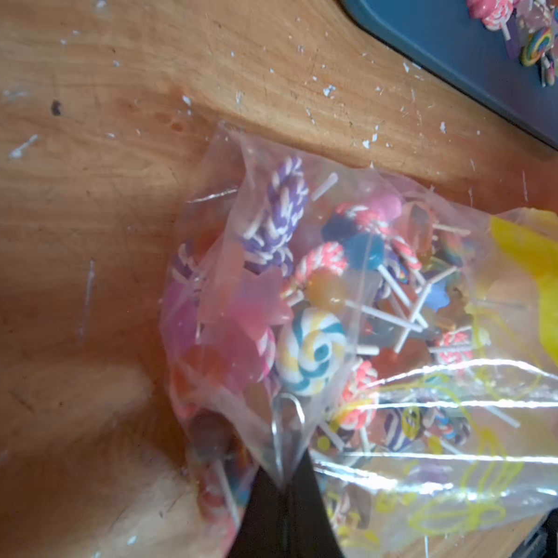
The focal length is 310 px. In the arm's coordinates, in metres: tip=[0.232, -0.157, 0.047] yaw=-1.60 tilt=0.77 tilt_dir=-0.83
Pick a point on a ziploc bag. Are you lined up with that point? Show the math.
Ziploc bag: at (401, 332)
Spot straight below the gripper: (232, 409)
Gap right in the image ≈ 0.041 m
Gap up in the image ≈ 0.030 m
Image right, in the arm's axes = (cos(yaw), sin(yaw)) = (cos(-1.60), sin(-1.60)) = (-0.029, -1.000)
Image up, in the arm's axes = (-sin(yaw), cos(yaw)) = (1.000, -0.029)
Move = gap right · image right + gap up · image up = 0.041 · (-0.029, -1.000) + 0.030 · (1.000, -0.029) = (0.029, -0.042) m
New position = tip + move = (0.232, -0.157) + (0.029, -0.042) = (0.261, -0.199) m
Length of the move = √(0.029² + (-0.042)²) = 0.051 m
Lined up (within 0.02 m)? 0.051 ≥ 0.02, so no
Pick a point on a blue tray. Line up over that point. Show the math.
Blue tray: at (429, 29)
Spot straight below the gripper: (232, 409)
Gap right in the image ≈ 0.127 m
Gap up in the image ≈ 0.192 m
Image right, in the arm's axes = (cos(yaw), sin(yaw)) = (cos(-1.60), sin(-1.60)) = (-0.029, -1.000)
Image up, in the arm's axes = (-sin(yaw), cos(yaw)) = (1.000, -0.029)
Move = gap right · image right + gap up · image up = 0.127 · (-0.029, -1.000) + 0.192 · (1.000, -0.029) = (0.188, -0.133) m
New position = tip + move = (0.232, -0.157) + (0.188, -0.133) = (0.420, -0.290) m
Length of the move = √(0.188² + (-0.133)²) = 0.230 m
Lined up to begin with (within 0.02 m)? 0.230 ≥ 0.02, so no
